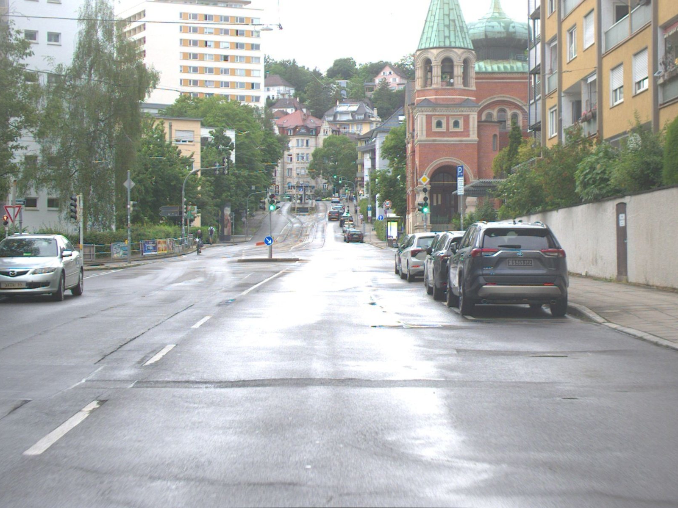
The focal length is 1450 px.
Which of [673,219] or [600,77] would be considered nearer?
[673,219]

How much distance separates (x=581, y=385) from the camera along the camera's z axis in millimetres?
14564

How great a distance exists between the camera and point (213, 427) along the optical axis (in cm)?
1135

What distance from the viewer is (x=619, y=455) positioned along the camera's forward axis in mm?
10046

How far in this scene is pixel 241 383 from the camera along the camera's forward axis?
47.4ft

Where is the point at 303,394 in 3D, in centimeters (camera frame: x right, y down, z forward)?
(-33, 129, 1347)

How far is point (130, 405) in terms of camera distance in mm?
12742

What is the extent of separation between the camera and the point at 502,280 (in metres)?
24.7

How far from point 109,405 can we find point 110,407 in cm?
14

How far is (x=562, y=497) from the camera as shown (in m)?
8.63

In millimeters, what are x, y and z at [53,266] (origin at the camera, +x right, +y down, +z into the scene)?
(-5991, 267, 30423)

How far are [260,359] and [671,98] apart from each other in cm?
3067

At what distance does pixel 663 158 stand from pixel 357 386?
20.5m

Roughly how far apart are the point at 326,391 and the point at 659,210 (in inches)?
802

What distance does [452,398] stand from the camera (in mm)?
13160

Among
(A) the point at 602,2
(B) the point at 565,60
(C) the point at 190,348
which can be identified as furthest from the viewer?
(B) the point at 565,60

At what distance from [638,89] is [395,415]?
39755mm

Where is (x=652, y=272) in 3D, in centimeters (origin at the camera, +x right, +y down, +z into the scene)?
(720, 43, 3337)

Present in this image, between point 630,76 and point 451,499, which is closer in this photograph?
point 451,499

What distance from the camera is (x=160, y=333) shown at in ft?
68.2

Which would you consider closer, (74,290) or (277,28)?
(74,290)

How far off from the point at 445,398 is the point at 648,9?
127ft

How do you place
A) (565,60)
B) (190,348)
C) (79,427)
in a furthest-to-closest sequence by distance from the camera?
(565,60), (190,348), (79,427)
